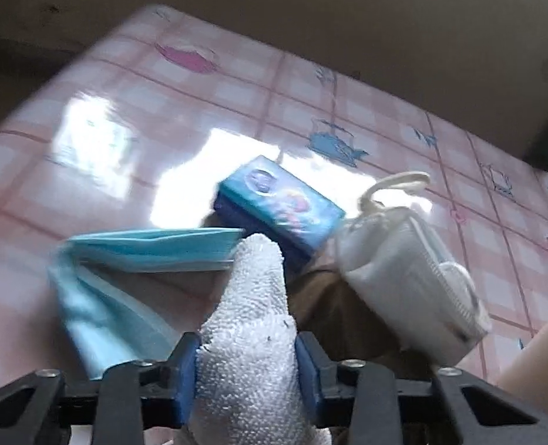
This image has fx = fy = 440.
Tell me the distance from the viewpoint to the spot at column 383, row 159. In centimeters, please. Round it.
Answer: 38
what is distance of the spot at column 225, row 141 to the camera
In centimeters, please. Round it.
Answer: 32
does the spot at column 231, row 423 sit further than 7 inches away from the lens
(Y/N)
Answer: N.
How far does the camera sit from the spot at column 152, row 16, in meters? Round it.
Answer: 0.44
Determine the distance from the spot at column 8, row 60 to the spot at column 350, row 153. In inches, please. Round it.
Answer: 39
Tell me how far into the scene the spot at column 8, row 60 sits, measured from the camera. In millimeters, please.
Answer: 924
